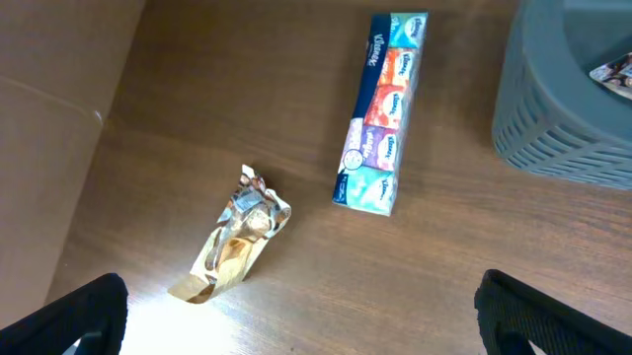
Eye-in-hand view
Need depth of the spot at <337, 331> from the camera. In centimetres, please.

approximately 43.3 cm

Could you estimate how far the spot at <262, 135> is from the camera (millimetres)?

approximately 510 mm

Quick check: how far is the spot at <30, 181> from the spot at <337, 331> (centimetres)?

approximately 53.4 cm

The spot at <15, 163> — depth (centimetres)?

approximately 48.7 cm

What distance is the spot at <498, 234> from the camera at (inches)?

approximately 15.8 in

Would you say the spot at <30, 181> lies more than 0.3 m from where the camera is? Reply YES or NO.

YES

